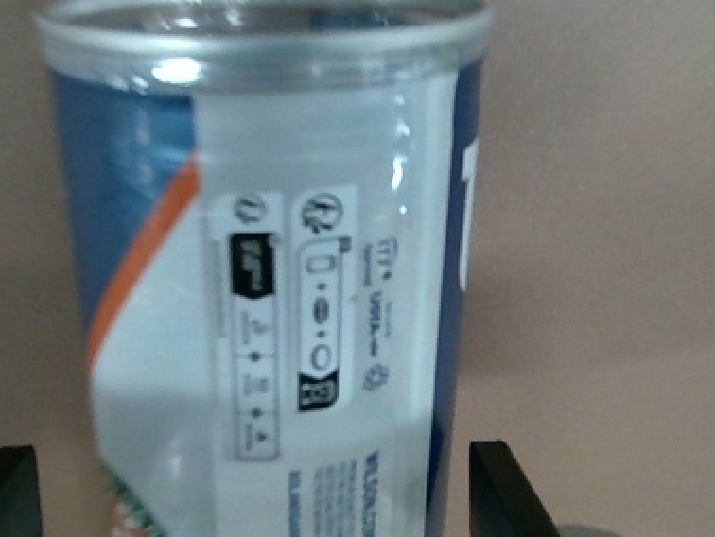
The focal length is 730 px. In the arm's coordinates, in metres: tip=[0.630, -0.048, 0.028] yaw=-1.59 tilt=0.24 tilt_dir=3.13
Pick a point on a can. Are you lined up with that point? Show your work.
Can: pixel (271, 146)
Going straight down, the gripper lands at: (255, 454)
Offset right in the picture ≈ 0.006 m
Offset up in the picture ≈ 0.084 m
Picture right, in the arm's axes = (cos(yaw), sin(yaw)) = (cos(-1.59), sin(-1.59)) = (-0.019, -1.000)
Picture up, in the arm's axes = (-sin(yaw), cos(yaw)) = (1.000, -0.019)
Move = offset right × picture right + offset up × picture up = 0.006 × (-0.019, -1.000) + 0.084 × (1.000, -0.019) = (0.084, -0.008) m
Target = tip + move = (0.630, -0.048) + (0.084, -0.008) = (0.714, -0.056) m
Distance to move = √(0.084² + (-0.008)²) = 0.084 m
Lined up (within 0.02 m)? 0.084 ≥ 0.02, so no
